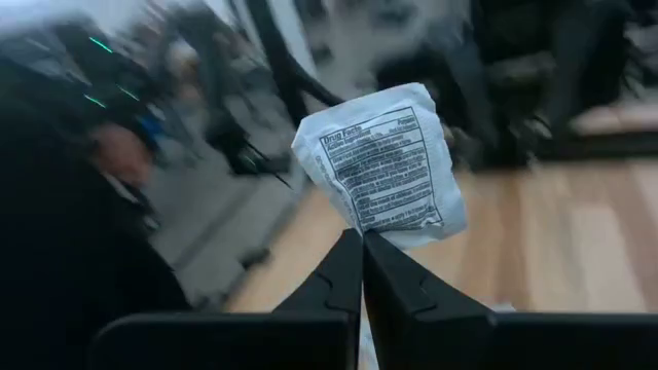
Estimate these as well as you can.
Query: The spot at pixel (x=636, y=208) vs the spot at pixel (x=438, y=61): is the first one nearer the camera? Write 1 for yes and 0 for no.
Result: 0
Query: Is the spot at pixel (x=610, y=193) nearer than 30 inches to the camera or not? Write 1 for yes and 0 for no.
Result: 1
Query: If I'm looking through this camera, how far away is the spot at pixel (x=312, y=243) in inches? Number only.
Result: 22.5
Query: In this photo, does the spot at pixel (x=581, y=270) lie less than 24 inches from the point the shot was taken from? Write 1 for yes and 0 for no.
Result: 1
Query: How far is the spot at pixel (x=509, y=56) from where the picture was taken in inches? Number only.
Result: 8.5
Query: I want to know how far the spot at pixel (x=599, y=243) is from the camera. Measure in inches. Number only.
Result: 15.7
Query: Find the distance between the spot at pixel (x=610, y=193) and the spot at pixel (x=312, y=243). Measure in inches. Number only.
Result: 17.4
